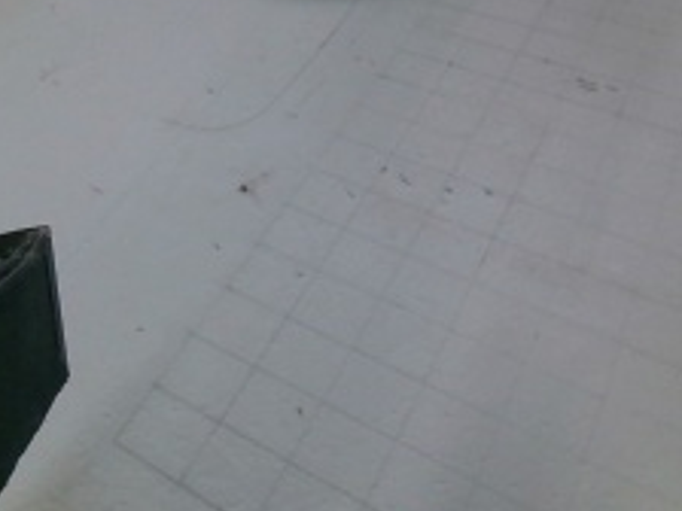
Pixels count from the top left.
which is nearer, pixel (278, 509) or pixel (491, 1)
Options: pixel (491, 1) | pixel (278, 509)
pixel (278, 509)
Camera-to-pixel (318, 111) range?
Options: 19 inches | 11 inches
11 inches
Range to pixel (330, 421)?
Options: 3 inches | 2 inches | 8 inches | 1 inch
8 inches
